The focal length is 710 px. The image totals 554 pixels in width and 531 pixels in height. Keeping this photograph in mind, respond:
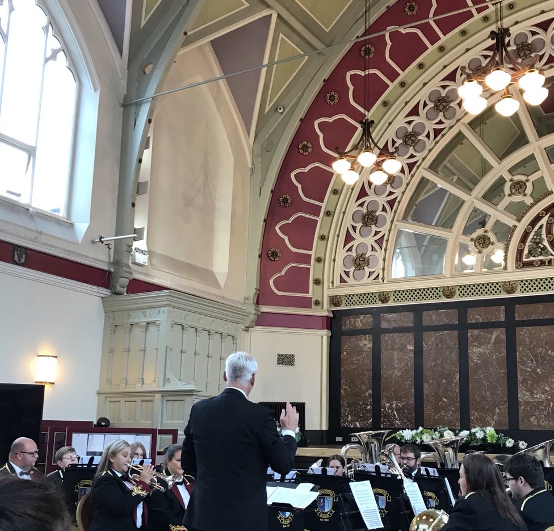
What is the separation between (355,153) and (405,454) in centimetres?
745

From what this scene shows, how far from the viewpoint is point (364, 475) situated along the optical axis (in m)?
5.74

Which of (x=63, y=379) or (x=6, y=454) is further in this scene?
(x=63, y=379)

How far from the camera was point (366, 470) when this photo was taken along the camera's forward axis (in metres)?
6.49

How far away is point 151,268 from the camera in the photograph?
11291mm

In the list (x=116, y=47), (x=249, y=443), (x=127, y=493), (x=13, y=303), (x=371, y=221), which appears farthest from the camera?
(x=371, y=221)

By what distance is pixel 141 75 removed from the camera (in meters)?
11.1

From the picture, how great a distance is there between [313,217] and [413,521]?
30.9 ft

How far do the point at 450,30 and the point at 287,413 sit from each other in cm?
1046

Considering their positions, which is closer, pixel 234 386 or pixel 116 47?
pixel 234 386

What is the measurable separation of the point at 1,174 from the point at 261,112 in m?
5.63

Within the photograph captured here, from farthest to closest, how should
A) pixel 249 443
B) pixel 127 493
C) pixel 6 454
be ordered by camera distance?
pixel 6 454
pixel 127 493
pixel 249 443

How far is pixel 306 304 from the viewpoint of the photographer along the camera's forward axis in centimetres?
1331

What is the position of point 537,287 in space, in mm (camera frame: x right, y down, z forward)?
(4308, 366, 11615)

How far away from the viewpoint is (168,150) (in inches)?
467

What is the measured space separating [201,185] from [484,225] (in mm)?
5026

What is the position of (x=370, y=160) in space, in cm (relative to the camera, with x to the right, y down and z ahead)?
(120, -134, 906)

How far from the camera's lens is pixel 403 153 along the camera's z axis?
13.1 meters

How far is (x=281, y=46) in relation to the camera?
1287cm

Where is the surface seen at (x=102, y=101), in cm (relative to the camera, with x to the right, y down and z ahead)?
(-261, -245, 1075)

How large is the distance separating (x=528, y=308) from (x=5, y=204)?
26.8 feet

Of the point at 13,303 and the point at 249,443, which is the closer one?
the point at 249,443

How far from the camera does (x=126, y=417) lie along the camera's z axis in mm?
10054
